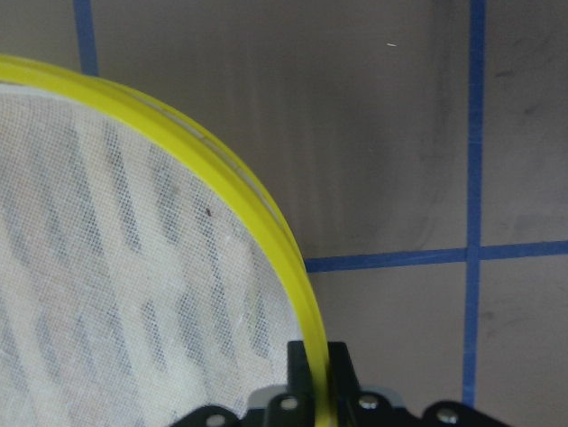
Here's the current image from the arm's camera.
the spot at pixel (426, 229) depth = 11.2 inches
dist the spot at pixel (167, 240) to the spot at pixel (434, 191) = 7.3 inches
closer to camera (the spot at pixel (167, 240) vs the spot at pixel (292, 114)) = the spot at pixel (167, 240)
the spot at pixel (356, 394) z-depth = 4.6 inches
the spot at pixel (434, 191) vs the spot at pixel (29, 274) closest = the spot at pixel (29, 274)
